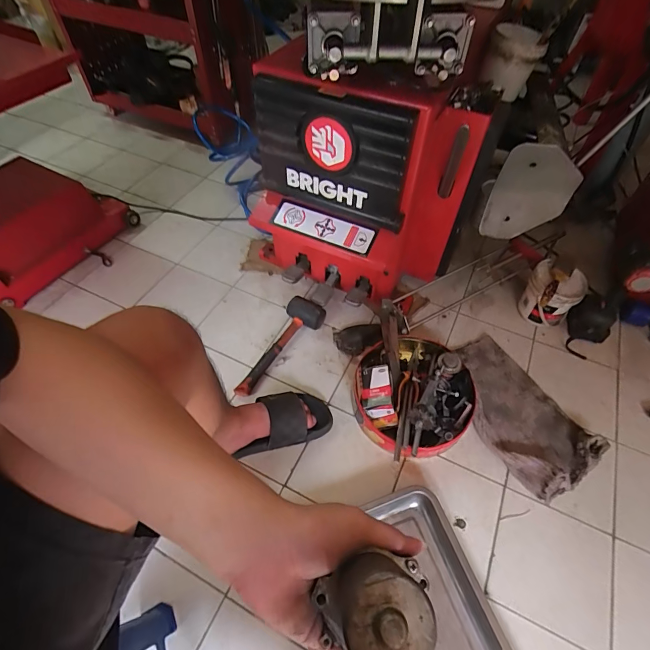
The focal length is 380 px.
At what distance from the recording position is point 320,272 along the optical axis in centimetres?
102.0

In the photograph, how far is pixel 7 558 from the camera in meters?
0.29

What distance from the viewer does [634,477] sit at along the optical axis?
30.25 inches

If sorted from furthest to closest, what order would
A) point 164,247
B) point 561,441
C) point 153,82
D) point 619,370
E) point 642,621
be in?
point 153,82
point 164,247
point 619,370
point 561,441
point 642,621

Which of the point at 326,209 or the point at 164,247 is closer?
the point at 326,209

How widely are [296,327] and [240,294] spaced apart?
0.669ft

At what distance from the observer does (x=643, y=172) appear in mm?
1093

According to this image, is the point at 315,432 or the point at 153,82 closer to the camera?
the point at 315,432

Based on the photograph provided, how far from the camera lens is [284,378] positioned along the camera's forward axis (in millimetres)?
878

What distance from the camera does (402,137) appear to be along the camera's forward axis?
0.65 metres

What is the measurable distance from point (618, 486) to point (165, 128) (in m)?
1.72

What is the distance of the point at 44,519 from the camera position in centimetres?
30.0

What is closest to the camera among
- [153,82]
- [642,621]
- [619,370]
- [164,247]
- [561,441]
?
[642,621]

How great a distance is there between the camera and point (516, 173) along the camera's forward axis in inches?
31.31

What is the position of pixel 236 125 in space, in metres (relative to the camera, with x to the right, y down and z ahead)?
(-0.287, -0.646, 1.225)

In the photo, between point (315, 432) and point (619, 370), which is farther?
point (619, 370)

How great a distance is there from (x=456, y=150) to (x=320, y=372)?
0.54m

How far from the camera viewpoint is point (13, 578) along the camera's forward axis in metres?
0.29

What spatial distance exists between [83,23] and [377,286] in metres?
1.40

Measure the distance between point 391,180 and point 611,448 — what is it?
721 millimetres

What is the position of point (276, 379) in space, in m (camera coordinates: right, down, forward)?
(-0.112, 0.126, 0.882)

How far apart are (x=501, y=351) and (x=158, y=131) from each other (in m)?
1.43

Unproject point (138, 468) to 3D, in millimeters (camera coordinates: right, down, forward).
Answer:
(-122, 93, 246)
